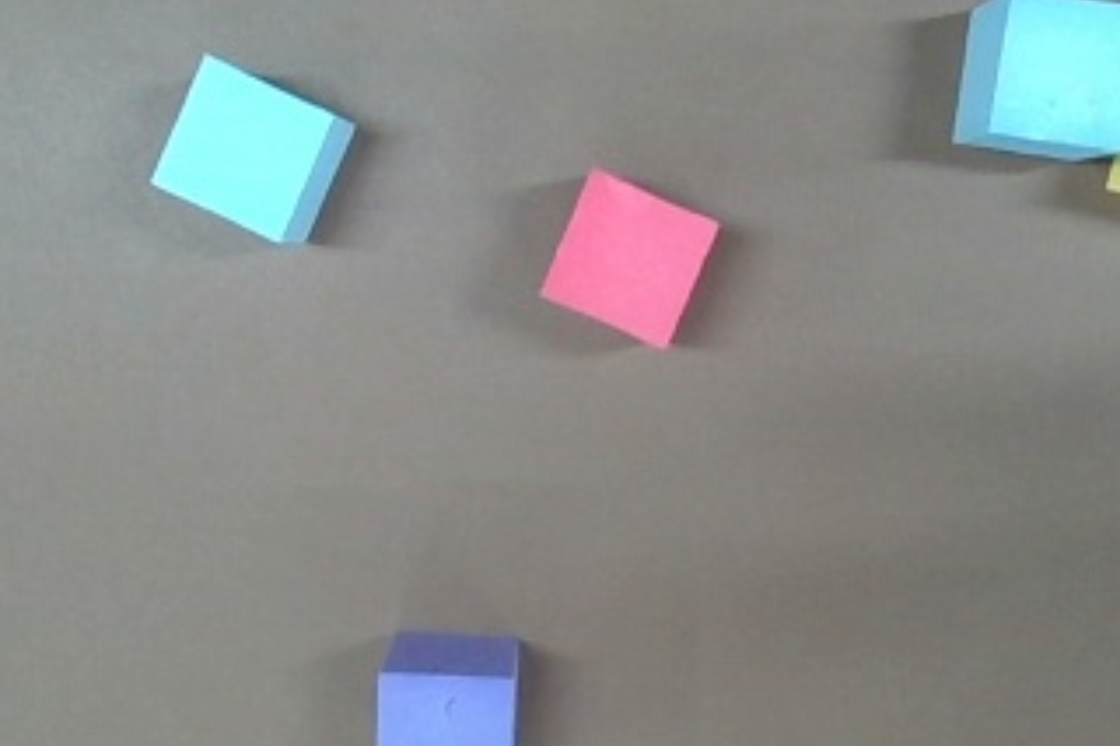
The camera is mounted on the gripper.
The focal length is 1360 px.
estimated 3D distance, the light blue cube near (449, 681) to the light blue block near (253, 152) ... 24.4 cm.
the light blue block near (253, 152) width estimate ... 6.8 cm.
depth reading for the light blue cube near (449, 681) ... 60.2 cm.
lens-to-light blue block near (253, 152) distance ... 57.1 cm.
